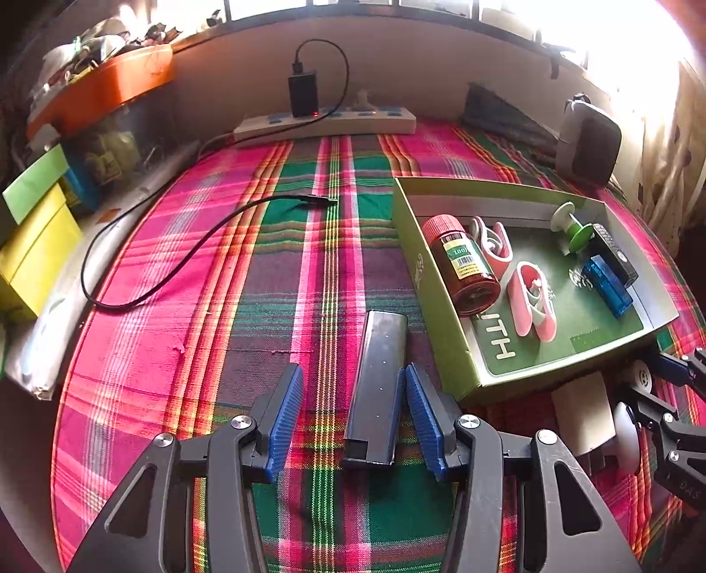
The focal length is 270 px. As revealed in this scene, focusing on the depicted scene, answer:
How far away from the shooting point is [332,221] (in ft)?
0.648

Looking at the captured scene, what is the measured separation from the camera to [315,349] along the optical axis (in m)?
0.136

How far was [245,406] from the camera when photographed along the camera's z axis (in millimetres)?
117

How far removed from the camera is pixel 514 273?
0.470ft

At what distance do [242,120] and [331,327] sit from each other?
0.450 m

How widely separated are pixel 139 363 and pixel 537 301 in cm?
24.3

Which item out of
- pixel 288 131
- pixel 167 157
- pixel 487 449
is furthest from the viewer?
pixel 167 157

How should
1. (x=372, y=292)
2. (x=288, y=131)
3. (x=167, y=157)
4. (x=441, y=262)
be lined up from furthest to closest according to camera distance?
(x=167, y=157)
(x=288, y=131)
(x=372, y=292)
(x=441, y=262)

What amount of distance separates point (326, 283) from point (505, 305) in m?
0.110

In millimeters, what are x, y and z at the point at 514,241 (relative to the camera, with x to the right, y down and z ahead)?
(127, -45, 183)

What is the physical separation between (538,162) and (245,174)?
416 millimetres

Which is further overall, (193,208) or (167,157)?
(167,157)

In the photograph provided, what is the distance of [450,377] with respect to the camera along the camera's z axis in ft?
0.355

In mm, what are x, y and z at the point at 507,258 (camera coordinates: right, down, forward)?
(94, -25, 146)

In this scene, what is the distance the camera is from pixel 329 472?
0.328 feet

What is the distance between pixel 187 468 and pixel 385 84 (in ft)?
1.688

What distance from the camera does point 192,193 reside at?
241 millimetres

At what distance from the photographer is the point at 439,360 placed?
0.121m

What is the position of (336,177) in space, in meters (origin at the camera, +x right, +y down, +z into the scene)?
(-0.015, -0.116, 0.240)

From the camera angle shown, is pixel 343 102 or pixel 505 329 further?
pixel 343 102

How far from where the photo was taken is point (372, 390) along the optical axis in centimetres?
11.2

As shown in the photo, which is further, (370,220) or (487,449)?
(370,220)

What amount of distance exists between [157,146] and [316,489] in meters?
0.510
